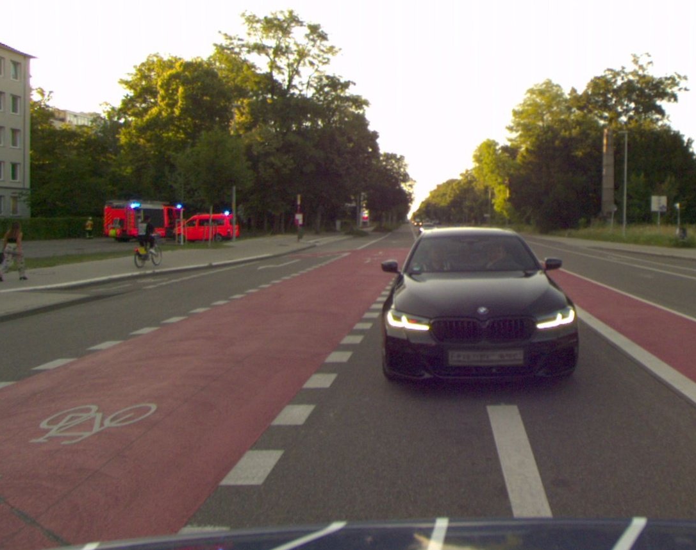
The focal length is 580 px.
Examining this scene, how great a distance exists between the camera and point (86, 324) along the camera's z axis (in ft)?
36.9

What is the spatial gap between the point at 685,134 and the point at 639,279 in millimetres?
52713

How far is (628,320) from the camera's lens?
29.9ft

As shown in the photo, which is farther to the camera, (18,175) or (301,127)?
(18,175)

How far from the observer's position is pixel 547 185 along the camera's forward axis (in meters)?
60.5

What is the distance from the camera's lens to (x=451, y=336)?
4.92 metres

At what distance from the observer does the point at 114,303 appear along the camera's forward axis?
14135 mm

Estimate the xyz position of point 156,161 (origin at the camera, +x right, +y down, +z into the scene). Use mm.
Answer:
(-18827, -11716, 62748)

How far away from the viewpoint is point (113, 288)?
57.0ft

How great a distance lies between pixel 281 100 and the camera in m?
52.9

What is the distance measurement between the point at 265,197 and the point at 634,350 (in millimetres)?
49664

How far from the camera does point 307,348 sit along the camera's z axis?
26.5 ft

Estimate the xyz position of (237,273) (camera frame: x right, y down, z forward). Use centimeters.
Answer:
(-348, -13, 2048)

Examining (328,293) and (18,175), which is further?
(18,175)

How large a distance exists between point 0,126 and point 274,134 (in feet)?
87.1

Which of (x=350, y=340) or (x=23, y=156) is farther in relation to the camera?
(x=23, y=156)

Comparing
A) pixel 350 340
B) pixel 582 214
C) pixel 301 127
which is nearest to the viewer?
pixel 350 340

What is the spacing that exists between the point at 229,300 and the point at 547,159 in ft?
185

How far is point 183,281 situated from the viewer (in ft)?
59.7

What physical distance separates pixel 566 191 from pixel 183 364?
58.2 m

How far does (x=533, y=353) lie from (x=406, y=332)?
1.10 meters

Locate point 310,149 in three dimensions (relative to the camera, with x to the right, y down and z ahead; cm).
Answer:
(-298, -1143, 5338)

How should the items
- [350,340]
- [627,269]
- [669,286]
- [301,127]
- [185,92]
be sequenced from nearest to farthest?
[350,340], [669,286], [627,269], [301,127], [185,92]
